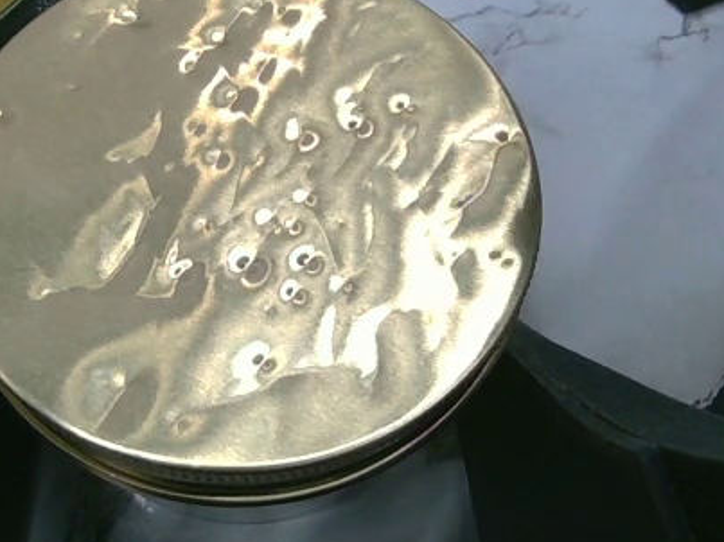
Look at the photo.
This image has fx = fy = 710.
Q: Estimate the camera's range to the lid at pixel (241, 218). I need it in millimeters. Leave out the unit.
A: 89
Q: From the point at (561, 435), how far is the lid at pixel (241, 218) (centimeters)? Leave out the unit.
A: 4.9
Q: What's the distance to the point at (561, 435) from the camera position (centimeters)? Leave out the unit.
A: 9.3
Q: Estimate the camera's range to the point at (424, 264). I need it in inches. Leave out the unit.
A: 3.5
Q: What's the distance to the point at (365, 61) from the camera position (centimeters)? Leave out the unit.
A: 10.2
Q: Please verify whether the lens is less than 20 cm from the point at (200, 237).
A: yes
